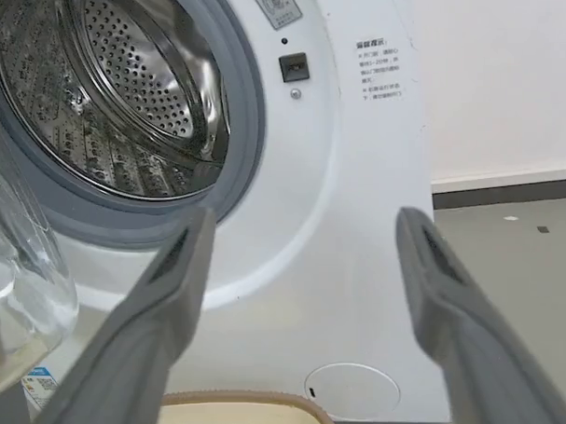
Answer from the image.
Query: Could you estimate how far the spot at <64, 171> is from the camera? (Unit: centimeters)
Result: 56.0 centimeters.
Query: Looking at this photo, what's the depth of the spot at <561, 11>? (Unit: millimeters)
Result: 728 millimeters.
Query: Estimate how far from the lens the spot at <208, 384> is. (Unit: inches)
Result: 23.3 inches.
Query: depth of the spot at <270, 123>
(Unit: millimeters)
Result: 402 millimeters.
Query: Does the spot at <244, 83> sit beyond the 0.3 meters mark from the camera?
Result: Yes.
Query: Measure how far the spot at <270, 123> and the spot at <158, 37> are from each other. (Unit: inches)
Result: 18.3 inches.
